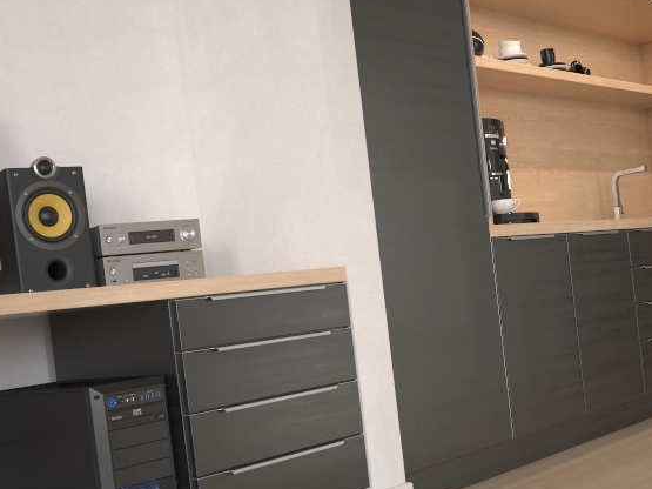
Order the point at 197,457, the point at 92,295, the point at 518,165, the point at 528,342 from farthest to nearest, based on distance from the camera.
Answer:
the point at 518,165
the point at 528,342
the point at 197,457
the point at 92,295

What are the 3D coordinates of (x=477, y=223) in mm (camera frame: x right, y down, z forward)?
(506, -68, 3475)

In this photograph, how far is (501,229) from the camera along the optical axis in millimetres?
3576

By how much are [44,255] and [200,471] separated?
68cm

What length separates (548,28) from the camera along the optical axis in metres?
5.15

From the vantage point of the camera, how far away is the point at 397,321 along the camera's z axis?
311cm

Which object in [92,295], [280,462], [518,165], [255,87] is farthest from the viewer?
[518,165]

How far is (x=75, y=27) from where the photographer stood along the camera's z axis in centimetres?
313

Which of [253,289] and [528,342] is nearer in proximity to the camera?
[253,289]

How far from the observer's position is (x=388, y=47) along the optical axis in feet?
10.6

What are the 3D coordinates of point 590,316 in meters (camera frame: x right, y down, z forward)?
(1.02, 0.28, 3.96)

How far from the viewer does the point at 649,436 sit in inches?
153

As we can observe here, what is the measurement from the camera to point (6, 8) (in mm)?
2972

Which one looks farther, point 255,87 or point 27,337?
point 255,87

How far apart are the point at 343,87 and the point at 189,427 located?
3.66 feet

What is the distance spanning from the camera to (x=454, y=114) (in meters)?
3.45

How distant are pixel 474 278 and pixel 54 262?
1.39 meters

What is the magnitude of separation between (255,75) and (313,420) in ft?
3.49

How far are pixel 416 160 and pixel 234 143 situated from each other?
22.3 inches

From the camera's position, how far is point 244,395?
8.64 feet

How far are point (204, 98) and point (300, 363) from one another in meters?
1.00

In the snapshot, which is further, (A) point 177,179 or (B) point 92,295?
(A) point 177,179

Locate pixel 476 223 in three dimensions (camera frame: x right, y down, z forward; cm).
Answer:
(50, -7, 347)
